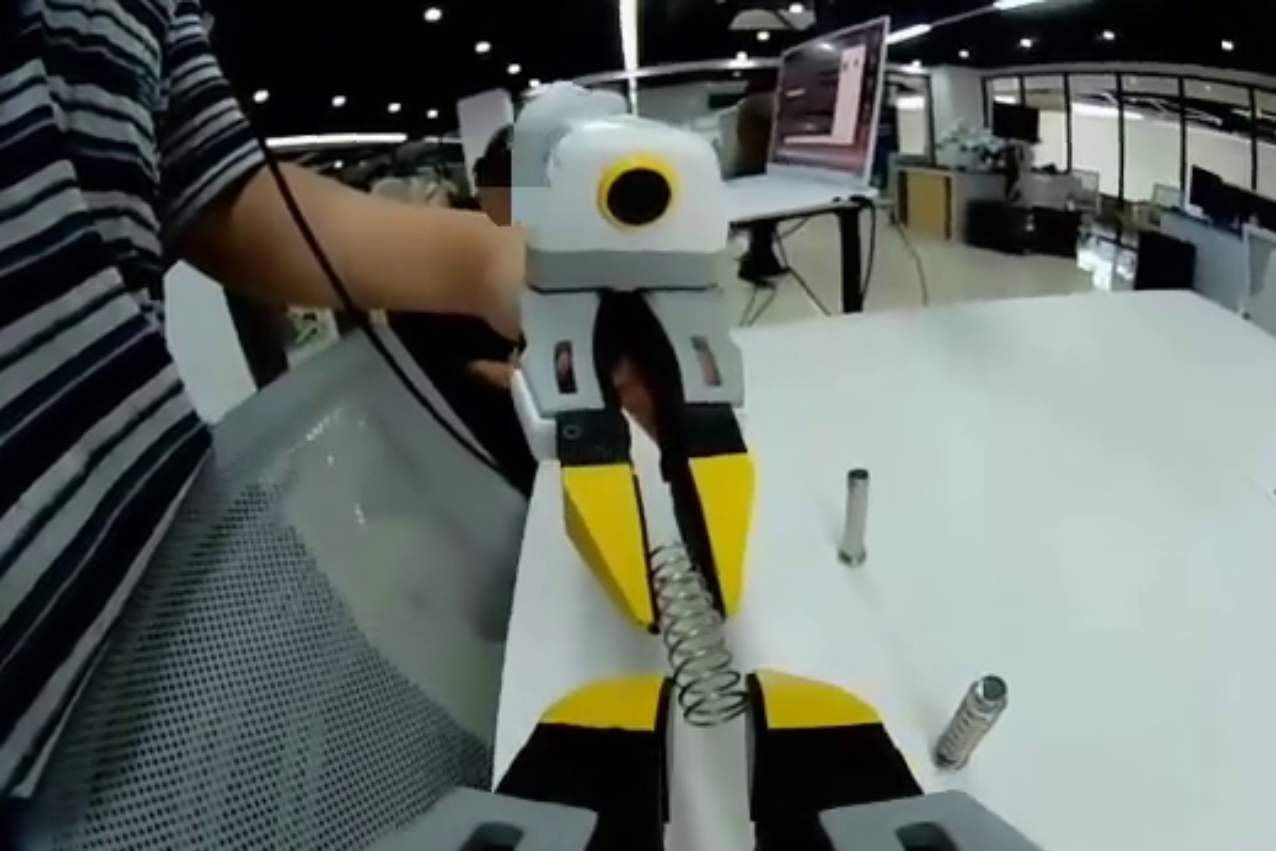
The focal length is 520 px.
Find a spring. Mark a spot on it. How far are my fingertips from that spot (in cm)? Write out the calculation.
Where the fingertips would meet: pixel (707, 689), depth ≈ 12.5 cm
Spring: pixel (711, 697), depth ≈ 11.8 cm
Ahead = object depth − fingertip depth = 11.8 − 12.5 = -0.7 cm
Right of the fingertips ≈ 0.1 cm
Down from the fingertips ≈ -0.2 cm
Total distance = √(ahead² + right² + down²) = √((-0.7)² + 0.1² + (-0.2)²) = 0.7 cm
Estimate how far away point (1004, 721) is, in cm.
17.8
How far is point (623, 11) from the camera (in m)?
3.800
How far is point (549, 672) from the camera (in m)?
0.241
